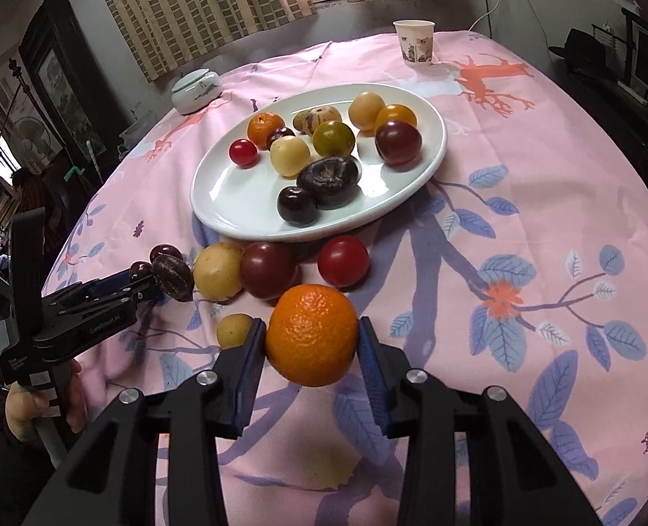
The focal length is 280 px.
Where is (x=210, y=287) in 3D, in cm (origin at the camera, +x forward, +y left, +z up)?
(18.5, 8.1, -1.8)

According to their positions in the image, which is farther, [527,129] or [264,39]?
[264,39]

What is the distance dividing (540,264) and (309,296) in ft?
0.51

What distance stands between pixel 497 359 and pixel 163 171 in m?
0.48

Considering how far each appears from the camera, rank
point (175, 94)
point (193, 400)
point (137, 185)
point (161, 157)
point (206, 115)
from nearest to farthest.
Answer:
point (193, 400) < point (137, 185) < point (161, 157) < point (206, 115) < point (175, 94)

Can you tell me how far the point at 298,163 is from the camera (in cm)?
23.7

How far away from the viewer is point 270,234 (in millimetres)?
175

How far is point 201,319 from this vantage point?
190 mm

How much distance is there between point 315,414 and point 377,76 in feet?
1.51

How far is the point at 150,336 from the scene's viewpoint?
19.7cm

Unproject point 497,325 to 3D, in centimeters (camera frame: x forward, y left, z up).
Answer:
(13.5, -10.2, -3.7)

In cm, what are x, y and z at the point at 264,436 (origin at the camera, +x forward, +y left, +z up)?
(13.3, 3.3, -10.0)

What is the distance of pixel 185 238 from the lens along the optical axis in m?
0.25

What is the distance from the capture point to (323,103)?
0.31m

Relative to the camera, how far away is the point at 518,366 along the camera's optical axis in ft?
0.38

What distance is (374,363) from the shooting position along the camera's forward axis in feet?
0.28

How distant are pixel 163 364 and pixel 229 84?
2.350 ft

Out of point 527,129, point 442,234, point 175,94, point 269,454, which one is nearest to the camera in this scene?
point 269,454

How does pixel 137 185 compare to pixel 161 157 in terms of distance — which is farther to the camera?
pixel 161 157

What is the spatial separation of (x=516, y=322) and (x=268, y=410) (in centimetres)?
15.5

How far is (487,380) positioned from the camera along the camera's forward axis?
12.0 centimetres

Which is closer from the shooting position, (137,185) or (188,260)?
(188,260)

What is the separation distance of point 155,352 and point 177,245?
11.8cm
